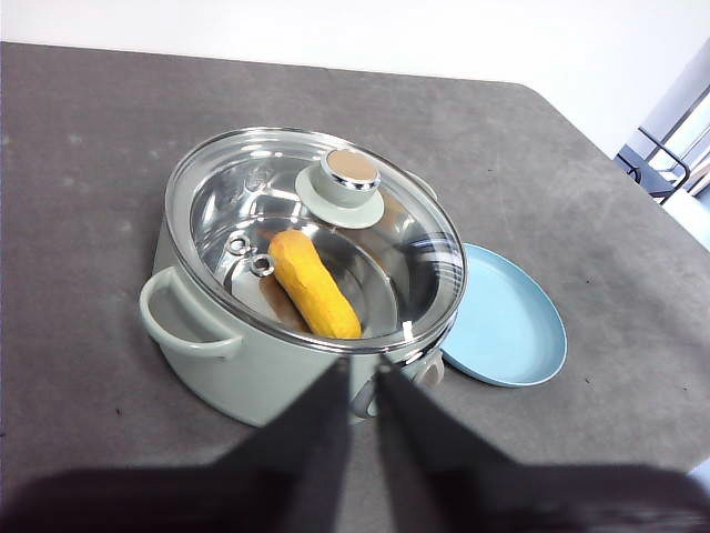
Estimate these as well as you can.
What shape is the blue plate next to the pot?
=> The blue plate is round.
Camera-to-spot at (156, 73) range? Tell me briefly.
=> 27.2 inches.
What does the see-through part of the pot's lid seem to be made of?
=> It seems to be made of glass.
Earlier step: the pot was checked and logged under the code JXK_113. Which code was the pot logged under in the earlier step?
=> The pot was logged under the code JXK_113.
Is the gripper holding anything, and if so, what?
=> The gripper does not appear to be holding anything.
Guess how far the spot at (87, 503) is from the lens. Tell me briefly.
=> The camera is 2.1 inches from the spot at (87, 503).
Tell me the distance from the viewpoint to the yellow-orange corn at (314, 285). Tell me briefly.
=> Somewhere near 16.9 inches.
